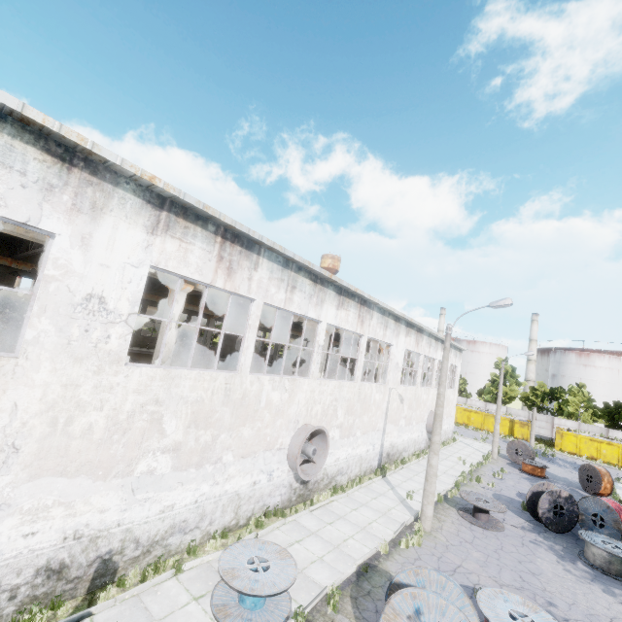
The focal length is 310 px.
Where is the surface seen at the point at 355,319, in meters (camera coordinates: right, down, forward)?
(2.33, 0.43, 16.38)

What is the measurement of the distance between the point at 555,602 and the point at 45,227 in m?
18.0

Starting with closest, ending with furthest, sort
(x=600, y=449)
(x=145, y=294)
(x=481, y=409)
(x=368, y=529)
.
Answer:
(x=368, y=529) → (x=145, y=294) → (x=600, y=449) → (x=481, y=409)

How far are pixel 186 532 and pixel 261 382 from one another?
4.93m

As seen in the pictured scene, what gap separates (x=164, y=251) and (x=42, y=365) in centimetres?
373

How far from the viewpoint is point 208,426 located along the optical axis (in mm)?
9750

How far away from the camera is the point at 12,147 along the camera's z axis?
5973mm

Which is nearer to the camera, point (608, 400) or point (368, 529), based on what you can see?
point (368, 529)

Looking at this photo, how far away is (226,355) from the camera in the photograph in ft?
106

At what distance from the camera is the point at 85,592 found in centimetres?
737

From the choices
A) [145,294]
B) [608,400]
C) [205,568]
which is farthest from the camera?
[608,400]

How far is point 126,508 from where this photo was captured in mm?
7996

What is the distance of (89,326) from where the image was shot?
713cm

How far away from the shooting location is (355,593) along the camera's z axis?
29.4 ft

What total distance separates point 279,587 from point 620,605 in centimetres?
1221

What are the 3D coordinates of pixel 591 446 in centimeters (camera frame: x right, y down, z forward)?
(3358, 1624, 3725)

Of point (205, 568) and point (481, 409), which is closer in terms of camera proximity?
point (205, 568)

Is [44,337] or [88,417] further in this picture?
[88,417]

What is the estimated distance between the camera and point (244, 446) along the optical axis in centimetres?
1095

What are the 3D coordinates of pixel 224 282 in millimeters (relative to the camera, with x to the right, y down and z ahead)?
(-2744, -915, 9922)

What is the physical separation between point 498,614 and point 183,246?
12.7 meters

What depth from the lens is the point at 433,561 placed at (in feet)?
36.8

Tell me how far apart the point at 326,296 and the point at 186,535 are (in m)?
9.92
